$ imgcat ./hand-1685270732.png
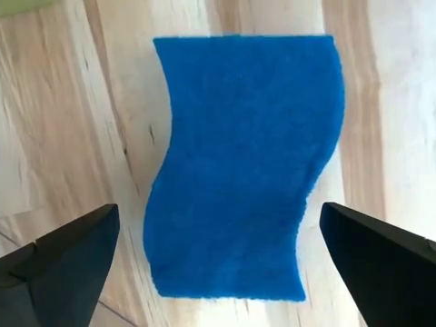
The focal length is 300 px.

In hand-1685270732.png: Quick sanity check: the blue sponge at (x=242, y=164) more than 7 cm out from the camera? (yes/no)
Yes
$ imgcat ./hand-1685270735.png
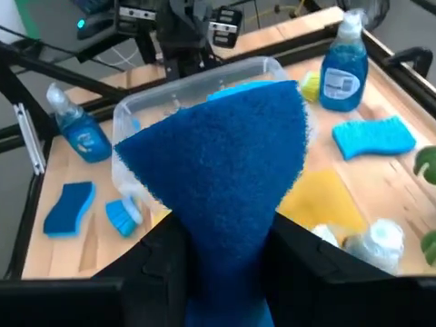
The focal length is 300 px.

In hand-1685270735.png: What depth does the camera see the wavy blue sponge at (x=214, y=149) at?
Around 7.0 cm
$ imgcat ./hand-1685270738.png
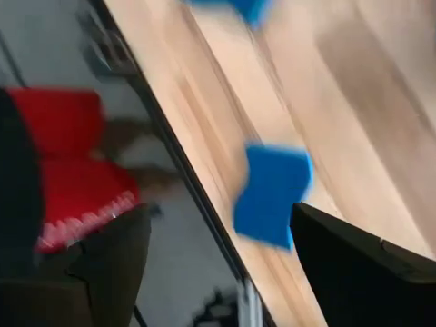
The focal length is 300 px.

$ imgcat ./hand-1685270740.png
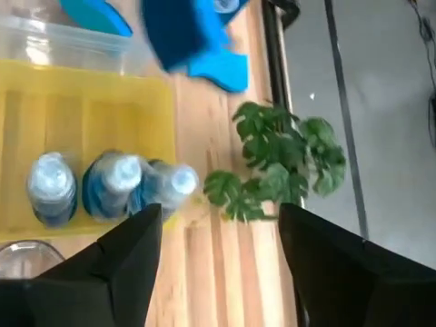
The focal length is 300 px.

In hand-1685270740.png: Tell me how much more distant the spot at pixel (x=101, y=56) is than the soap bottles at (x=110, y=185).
Around 6.9 cm
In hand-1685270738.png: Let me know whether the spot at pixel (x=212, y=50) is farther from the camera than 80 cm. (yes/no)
No
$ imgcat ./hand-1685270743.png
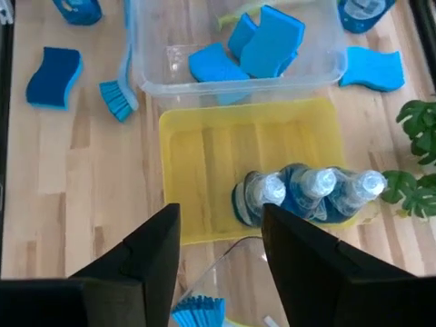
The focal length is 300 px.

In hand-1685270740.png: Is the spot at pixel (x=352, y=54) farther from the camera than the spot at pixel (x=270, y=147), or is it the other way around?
The spot at pixel (x=352, y=54)
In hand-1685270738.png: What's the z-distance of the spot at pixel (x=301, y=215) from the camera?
Around 9.8 cm
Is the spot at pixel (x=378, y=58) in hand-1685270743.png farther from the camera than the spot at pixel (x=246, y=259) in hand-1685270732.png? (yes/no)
Yes
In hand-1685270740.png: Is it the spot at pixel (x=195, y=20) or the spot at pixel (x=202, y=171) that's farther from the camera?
The spot at pixel (x=202, y=171)
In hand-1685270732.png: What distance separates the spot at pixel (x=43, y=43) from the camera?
Around 9.8 cm
